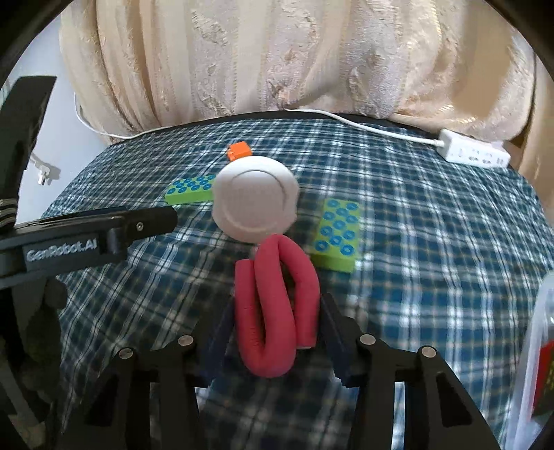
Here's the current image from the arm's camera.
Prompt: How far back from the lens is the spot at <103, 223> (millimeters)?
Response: About 67 mm.

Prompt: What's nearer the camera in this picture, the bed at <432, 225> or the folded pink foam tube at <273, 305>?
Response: The folded pink foam tube, by the look of it.

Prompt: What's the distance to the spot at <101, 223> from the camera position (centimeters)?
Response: Depth: 6.6 cm.

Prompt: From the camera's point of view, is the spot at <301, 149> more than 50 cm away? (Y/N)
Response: N

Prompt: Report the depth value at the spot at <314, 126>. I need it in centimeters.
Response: The depth is 32.0 cm.

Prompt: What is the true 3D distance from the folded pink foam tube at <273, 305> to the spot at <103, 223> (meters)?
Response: Around 0.089 m.

